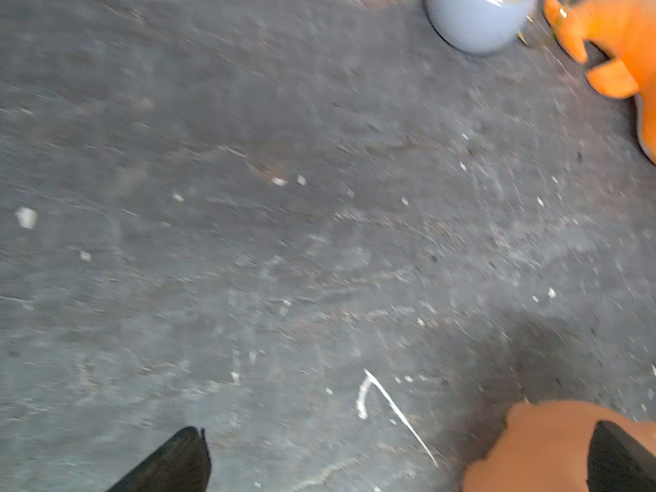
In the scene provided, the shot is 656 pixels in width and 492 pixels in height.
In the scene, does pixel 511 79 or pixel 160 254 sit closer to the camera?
pixel 160 254

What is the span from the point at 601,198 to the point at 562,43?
14.0 centimetres

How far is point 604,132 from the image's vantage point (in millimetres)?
317

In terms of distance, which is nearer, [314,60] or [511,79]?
[314,60]

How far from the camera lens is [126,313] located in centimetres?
23.2

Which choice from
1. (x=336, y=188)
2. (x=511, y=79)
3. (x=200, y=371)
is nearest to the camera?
(x=200, y=371)

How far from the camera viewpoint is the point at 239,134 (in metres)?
0.262

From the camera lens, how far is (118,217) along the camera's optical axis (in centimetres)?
24.2

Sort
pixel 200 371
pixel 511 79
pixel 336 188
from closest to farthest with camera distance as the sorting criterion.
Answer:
pixel 200 371 < pixel 336 188 < pixel 511 79

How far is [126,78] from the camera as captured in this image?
0.259 m

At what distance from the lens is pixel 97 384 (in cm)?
22.4

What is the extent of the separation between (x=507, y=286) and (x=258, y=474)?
0.194 metres

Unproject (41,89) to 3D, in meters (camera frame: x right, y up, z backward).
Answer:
(-0.158, 0.084, -0.250)

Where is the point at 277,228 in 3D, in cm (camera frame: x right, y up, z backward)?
(-2.9, 1.1, -25.3)

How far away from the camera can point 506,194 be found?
286 mm

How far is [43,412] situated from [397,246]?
0.665 feet

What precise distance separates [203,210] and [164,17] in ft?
0.409

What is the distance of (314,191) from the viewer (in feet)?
0.858

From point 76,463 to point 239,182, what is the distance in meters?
0.155

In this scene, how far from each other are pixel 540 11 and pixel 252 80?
277mm

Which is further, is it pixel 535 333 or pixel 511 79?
pixel 511 79

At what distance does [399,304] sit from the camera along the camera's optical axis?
255mm

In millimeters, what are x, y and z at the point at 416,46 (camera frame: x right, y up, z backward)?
(72, 150, -300)
